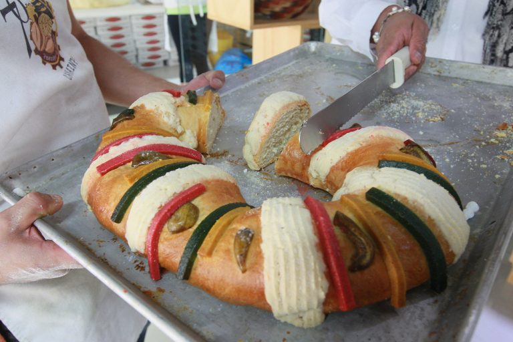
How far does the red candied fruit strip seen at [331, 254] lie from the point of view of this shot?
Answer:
50.2 cm.
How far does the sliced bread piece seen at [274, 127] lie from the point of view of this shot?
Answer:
74.5 cm.
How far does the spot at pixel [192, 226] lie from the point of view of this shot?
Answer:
55.3 cm.
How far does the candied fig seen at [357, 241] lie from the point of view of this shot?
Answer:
51.4 cm.
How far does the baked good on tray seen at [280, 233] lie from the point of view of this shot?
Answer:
51.2 cm.
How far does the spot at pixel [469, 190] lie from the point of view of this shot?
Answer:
68.4 cm.
